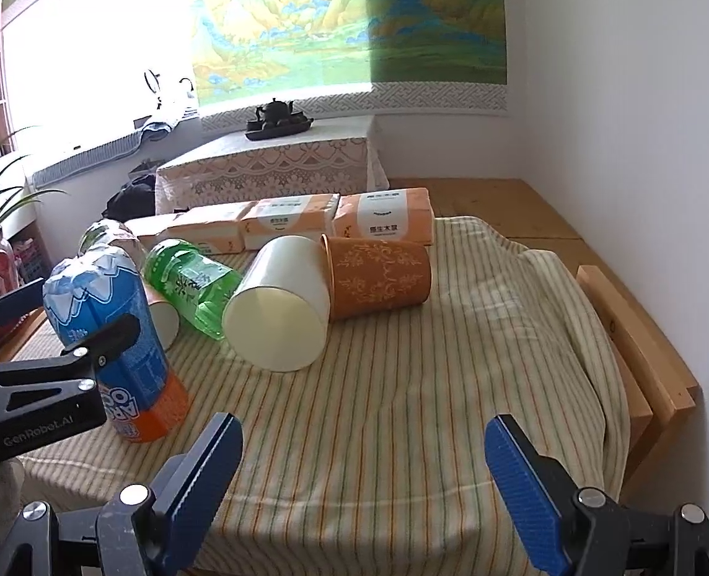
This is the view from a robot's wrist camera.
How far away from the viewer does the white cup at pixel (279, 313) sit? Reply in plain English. I'd say 9.9 in.
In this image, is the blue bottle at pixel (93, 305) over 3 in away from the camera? yes
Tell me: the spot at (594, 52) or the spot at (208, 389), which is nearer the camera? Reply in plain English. Looks like the spot at (208, 389).
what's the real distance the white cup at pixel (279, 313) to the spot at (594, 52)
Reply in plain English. Best guess: 49.4 in.
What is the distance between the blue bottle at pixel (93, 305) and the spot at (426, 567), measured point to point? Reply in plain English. About 9.0 in.
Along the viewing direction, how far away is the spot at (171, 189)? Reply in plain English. 45.8 in or so.
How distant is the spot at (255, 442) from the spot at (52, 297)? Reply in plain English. Close to 6.1 in.
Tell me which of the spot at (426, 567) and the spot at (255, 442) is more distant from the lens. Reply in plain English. My answer is the spot at (255, 442).
